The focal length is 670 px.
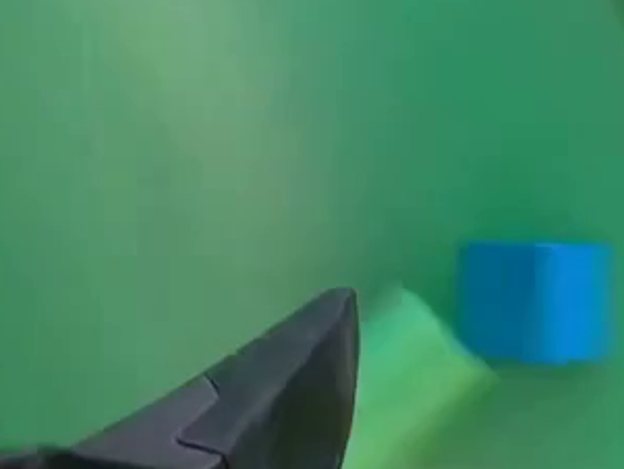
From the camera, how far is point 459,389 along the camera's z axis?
0.554 feet

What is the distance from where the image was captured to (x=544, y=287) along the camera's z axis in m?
0.163

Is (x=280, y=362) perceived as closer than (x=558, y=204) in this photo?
Yes

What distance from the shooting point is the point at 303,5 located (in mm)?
189

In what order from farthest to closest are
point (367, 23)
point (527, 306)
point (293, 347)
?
point (367, 23) > point (527, 306) > point (293, 347)

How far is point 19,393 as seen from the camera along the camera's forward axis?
199 millimetres

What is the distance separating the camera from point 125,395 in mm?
195

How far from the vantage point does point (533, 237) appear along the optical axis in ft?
0.589

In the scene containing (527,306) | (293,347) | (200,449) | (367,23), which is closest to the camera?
(200,449)

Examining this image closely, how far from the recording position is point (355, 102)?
187mm

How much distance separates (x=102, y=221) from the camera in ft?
0.643

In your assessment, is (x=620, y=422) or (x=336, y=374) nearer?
(x=336, y=374)

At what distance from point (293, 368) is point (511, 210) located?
0.119 metres

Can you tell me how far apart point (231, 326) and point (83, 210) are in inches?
1.99

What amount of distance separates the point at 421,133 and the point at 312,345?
0.366 feet

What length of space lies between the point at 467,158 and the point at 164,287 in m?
0.089

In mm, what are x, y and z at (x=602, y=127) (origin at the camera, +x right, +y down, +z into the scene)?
(81, -30, 177)

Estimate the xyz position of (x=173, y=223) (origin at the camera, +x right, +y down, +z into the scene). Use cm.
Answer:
(-3.6, -0.3, 19.3)

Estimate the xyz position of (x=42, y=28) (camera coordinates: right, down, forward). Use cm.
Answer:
(-7.2, -5.7, 19.9)

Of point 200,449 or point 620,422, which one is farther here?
point 620,422

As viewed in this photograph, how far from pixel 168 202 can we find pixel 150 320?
3.2cm

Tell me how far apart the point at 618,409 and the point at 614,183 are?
6.3cm

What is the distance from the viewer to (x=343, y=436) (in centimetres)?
9.7
